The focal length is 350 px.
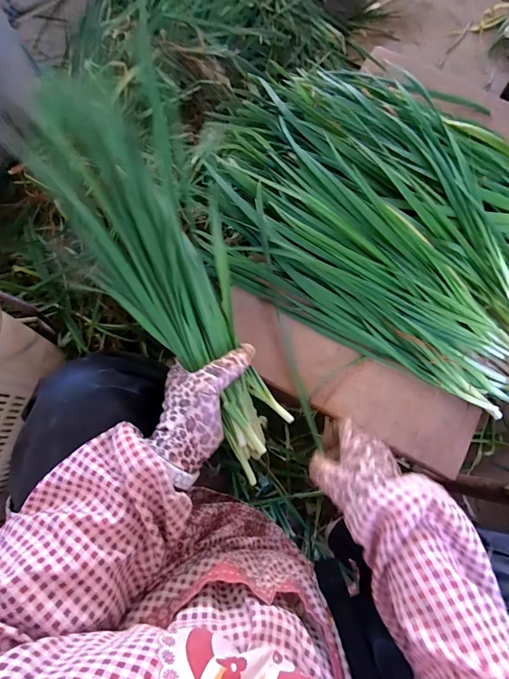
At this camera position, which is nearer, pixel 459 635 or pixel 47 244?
pixel 459 635

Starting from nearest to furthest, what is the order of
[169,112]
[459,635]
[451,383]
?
[459,635] → [451,383] → [169,112]

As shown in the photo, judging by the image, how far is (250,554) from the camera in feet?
1.272

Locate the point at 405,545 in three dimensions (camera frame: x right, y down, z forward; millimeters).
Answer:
(122, 166, 274)

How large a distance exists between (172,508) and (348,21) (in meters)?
1.310

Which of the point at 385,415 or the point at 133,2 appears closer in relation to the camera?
the point at 385,415

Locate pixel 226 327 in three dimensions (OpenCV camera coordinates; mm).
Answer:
(-28, -10, 359)

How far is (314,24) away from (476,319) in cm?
78.4

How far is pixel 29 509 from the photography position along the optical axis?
0.302 meters

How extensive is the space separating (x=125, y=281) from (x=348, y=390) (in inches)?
11.00

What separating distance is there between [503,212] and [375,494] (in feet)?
1.212

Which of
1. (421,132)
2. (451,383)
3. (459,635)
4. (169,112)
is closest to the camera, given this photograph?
(459,635)

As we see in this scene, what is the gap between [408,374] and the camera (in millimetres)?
430

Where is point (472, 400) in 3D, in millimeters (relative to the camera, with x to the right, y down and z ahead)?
(255, 73, 409)

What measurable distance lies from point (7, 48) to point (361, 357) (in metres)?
0.905

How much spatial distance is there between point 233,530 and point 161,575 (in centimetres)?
11.0

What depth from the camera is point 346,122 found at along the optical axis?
476 mm

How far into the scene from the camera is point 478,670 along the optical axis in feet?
0.713

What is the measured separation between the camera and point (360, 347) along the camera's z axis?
44.3 centimetres

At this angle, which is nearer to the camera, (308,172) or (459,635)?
(459,635)

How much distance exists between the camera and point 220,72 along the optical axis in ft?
2.358

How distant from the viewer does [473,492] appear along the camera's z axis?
53.1 cm

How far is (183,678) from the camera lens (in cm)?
20.2
